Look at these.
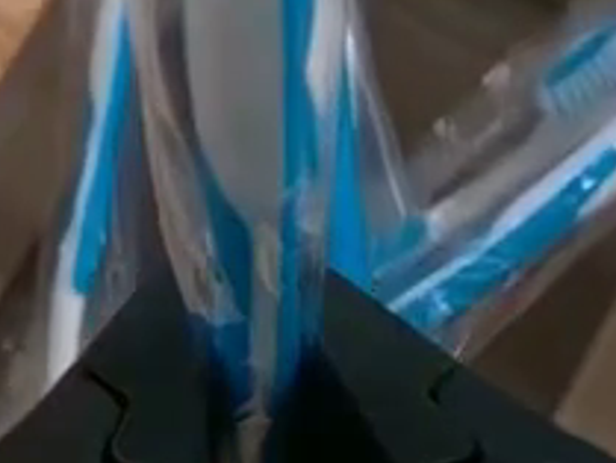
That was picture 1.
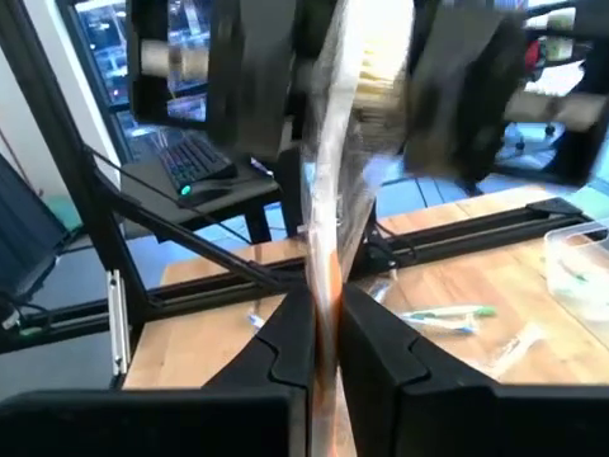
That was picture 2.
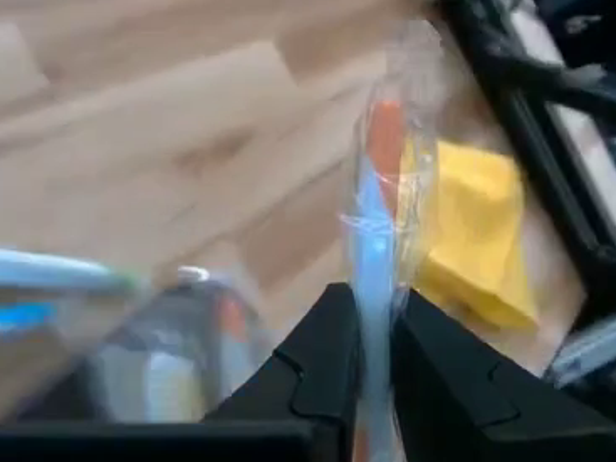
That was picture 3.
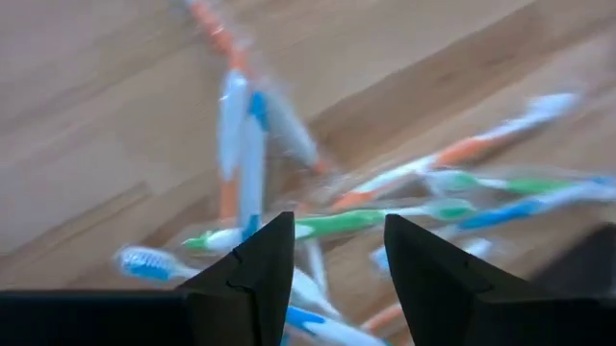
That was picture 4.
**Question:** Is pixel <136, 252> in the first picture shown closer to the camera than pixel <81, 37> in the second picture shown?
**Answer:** Yep.

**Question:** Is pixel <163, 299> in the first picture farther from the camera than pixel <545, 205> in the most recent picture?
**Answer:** Nope.

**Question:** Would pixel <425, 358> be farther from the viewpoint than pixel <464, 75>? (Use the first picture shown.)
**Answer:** Nope.

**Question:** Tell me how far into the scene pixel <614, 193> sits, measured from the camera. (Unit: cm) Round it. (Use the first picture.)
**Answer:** 16 centimetres.

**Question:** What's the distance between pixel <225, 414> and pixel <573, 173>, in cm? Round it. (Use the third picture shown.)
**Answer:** 51 centimetres.

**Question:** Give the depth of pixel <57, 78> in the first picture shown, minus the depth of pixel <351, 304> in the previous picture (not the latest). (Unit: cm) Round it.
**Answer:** 14 centimetres.

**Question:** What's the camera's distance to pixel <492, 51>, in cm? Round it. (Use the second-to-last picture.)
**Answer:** 47 centimetres.

